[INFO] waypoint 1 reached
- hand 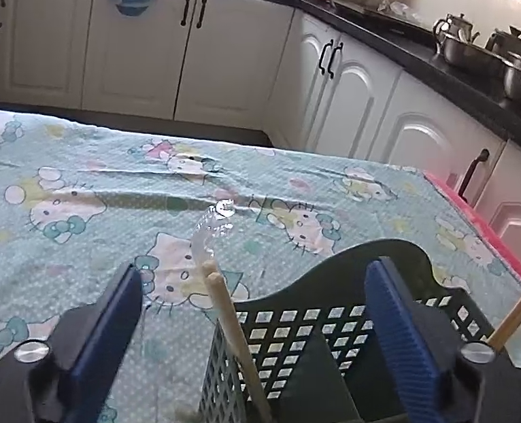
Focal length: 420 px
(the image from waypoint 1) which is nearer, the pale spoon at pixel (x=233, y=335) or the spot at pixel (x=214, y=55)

The pale spoon at pixel (x=233, y=335)

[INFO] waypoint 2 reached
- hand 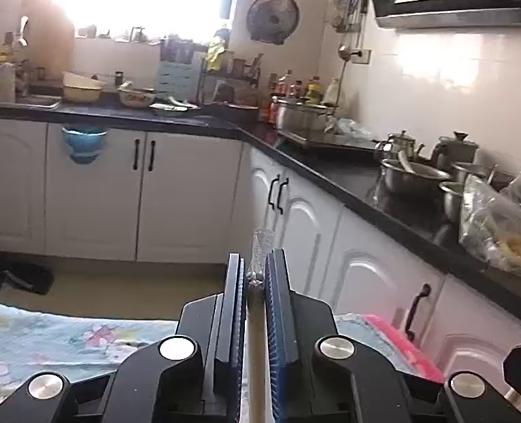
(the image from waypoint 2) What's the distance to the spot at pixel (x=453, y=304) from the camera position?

68.3 cm

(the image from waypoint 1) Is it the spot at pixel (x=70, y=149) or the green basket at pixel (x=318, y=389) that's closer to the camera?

The green basket at pixel (x=318, y=389)

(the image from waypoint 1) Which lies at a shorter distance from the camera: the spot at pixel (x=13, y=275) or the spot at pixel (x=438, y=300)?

The spot at pixel (x=438, y=300)

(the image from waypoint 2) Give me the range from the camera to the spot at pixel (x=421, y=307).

75.9 cm

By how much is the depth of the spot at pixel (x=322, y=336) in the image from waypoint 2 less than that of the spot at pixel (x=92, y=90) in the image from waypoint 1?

151.2 cm

